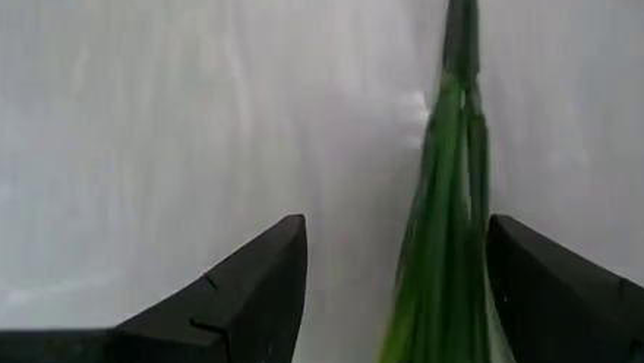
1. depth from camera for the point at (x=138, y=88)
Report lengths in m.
0.138 meters
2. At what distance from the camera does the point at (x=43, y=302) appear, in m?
0.139 meters
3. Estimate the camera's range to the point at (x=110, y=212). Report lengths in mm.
138 millimeters
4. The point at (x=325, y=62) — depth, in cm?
13.1 centimeters
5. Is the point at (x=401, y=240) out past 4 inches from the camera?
yes
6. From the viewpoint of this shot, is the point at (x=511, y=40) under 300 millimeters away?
yes
